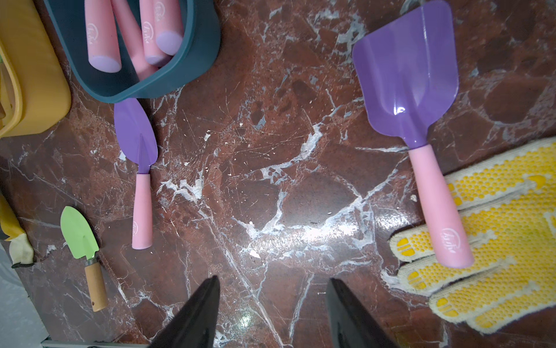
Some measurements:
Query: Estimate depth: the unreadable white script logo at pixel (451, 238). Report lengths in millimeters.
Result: 166 mm.
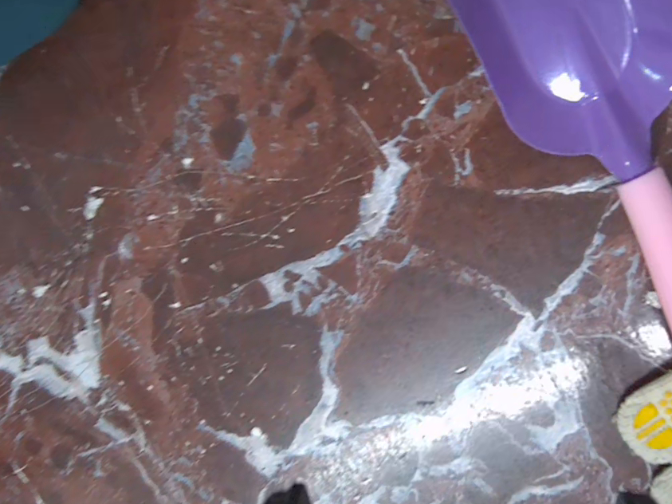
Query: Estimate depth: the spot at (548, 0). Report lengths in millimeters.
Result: 167 mm.
